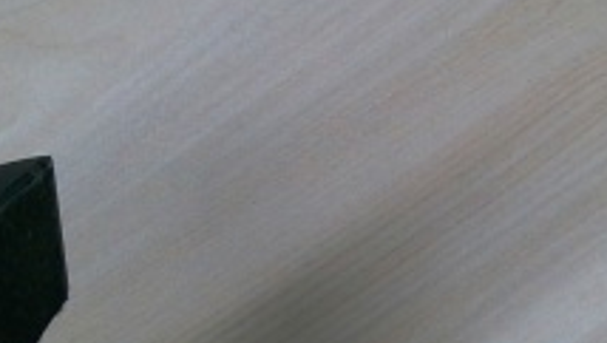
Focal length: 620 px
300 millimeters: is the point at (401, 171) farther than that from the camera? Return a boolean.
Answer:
false
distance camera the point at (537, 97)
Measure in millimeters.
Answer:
approximately 161 millimeters
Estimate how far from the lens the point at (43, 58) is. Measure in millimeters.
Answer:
approximately 162 millimeters
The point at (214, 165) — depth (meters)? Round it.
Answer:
approximately 0.16 meters
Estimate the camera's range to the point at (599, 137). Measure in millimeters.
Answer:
approximately 159 millimeters
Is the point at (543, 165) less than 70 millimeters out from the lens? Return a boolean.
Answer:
false
